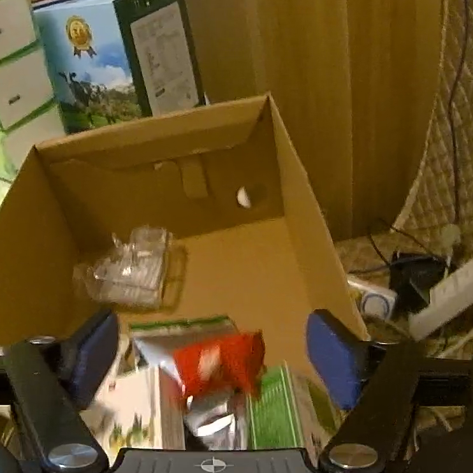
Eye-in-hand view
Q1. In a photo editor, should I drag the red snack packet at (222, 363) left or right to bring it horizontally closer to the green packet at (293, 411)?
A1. right

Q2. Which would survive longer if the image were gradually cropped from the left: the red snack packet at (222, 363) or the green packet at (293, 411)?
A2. the green packet

